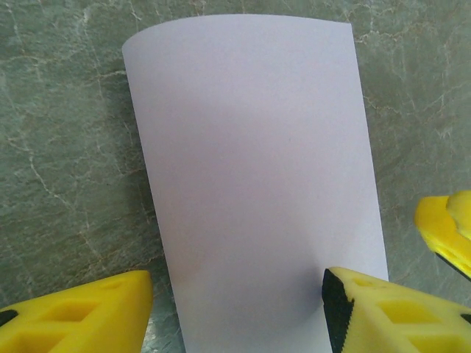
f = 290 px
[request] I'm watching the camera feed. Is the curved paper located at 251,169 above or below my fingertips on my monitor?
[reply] above
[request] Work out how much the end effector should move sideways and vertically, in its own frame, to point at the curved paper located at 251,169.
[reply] 0.004 meters right / 0.038 meters up
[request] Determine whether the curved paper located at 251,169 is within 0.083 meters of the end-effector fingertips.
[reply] yes
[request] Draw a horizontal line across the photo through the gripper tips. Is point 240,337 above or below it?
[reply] below
